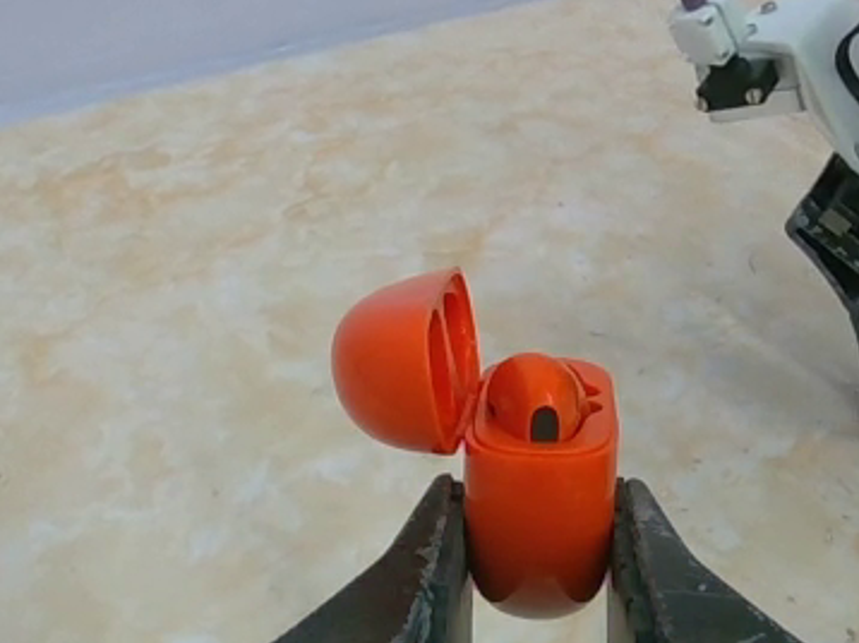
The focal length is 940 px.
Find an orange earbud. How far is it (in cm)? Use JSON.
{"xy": [536, 423], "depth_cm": 11.8}
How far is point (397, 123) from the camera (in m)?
0.571
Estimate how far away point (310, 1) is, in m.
0.632
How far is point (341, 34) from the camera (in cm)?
65.5
